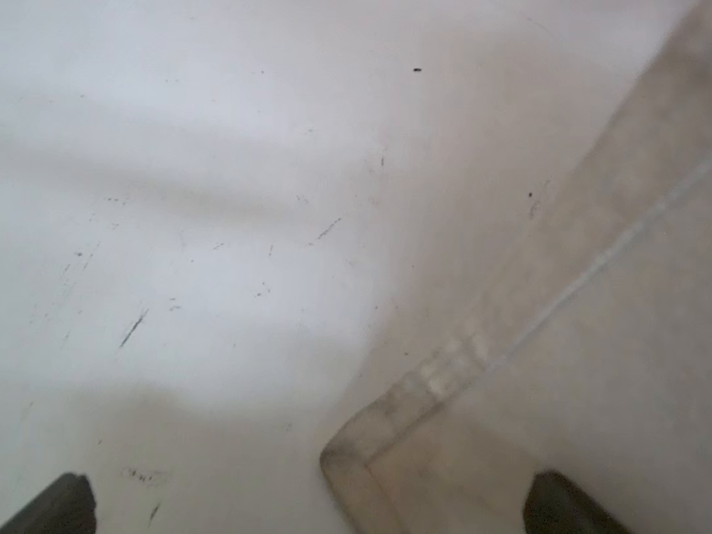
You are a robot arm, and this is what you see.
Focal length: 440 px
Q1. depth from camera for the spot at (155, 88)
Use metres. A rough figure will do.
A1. 0.21 metres.

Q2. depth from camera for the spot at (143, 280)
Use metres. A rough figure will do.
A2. 0.16 metres.

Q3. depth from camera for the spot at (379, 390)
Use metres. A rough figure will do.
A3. 0.16 metres.

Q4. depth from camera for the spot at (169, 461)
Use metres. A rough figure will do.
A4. 0.13 metres.

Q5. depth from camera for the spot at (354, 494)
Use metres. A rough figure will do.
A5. 0.14 metres.

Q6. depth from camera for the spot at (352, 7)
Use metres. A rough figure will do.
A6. 0.27 metres.

